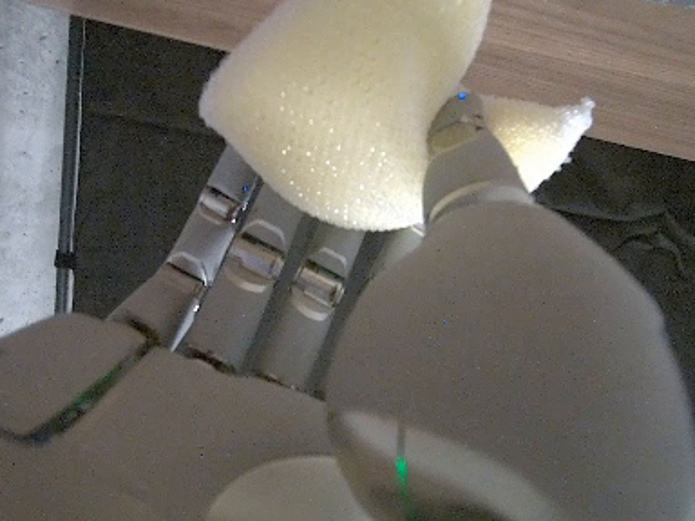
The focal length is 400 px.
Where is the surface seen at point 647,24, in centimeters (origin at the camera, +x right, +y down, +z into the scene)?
(17.7, -13.0, 27.2)

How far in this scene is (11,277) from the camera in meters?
0.603

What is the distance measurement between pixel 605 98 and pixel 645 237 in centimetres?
19.1

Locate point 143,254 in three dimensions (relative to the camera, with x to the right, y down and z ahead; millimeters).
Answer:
(-312, -9, 581)

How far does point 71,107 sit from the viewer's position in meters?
0.568

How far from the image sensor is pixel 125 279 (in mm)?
590

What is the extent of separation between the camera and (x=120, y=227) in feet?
1.910

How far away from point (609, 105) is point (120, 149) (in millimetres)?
595

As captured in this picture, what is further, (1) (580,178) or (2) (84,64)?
(2) (84,64)

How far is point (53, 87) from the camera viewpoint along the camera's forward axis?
59.0 cm

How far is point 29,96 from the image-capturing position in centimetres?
56.7

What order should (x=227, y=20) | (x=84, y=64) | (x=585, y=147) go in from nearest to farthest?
1. (x=227, y=20)
2. (x=585, y=147)
3. (x=84, y=64)

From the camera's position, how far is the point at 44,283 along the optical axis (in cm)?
63.8

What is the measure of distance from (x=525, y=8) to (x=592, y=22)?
0.041 meters

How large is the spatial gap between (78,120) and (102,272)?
0.704ft

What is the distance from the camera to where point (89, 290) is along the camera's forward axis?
60.0 centimetres

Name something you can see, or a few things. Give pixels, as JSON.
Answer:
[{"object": "pale yellow sponge", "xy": [368, 94]}]

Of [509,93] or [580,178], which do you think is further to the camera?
[580,178]
